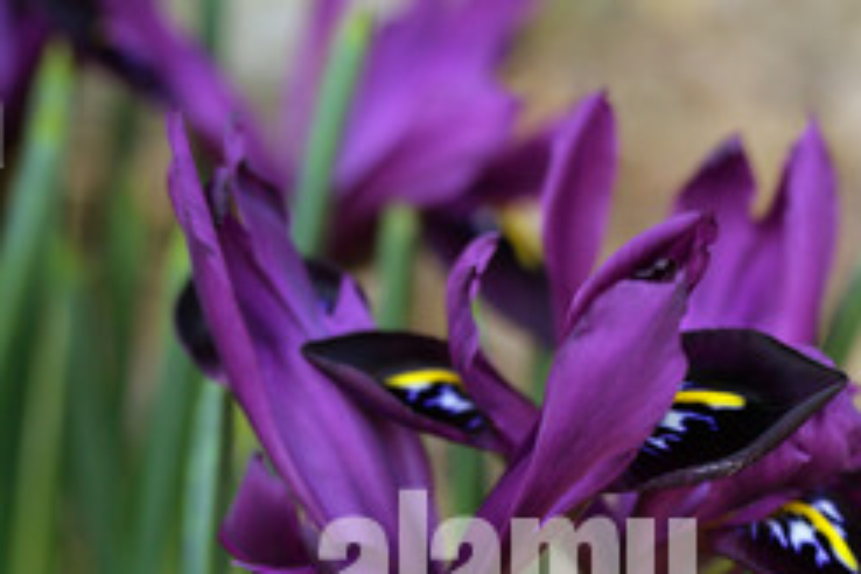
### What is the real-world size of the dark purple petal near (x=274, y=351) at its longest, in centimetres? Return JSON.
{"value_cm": 4.8}

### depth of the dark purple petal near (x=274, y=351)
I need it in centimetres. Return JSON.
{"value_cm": 35.2}

